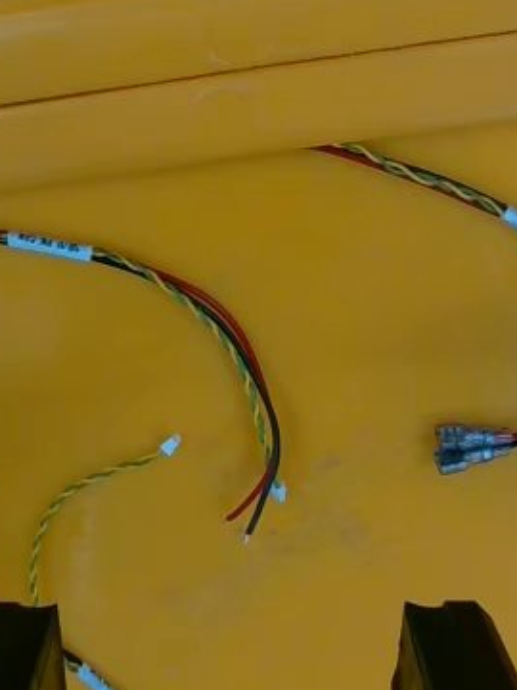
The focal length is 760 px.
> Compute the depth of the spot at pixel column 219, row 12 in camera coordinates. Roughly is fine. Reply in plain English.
The spot at pixel column 219, row 12 sits about 12cm away.
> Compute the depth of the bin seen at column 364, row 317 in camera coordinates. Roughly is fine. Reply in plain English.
The bin seen at column 364, row 317 sits about 22cm away.
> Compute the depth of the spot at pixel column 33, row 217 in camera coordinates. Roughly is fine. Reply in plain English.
The spot at pixel column 33, row 217 sits about 20cm away.
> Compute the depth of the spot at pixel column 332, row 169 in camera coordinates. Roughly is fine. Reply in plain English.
The spot at pixel column 332, row 169 sits about 20cm away.
